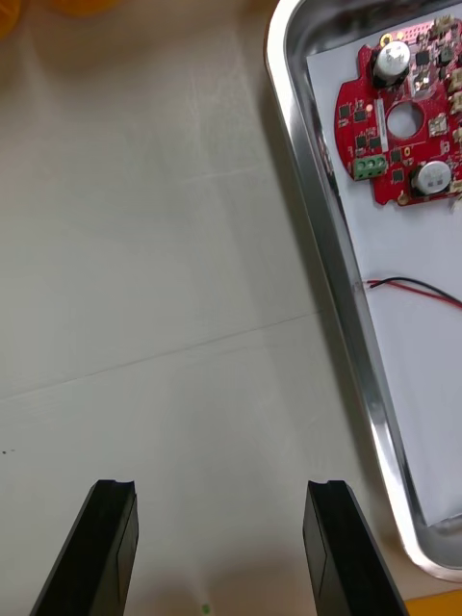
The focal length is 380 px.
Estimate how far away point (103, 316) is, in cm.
23.6
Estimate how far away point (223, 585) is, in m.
0.262
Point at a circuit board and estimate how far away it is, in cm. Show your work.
Location: (405, 126)
Opposite edges: (398, 31), (398, 203)
Size in the image = 203 - 31 = 172 px
True size ≈ 8.7 cm
Distance = focal length * true size / size in the image = 380 * 8.7 / 172 = 19.2 cm
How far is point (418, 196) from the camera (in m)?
0.206
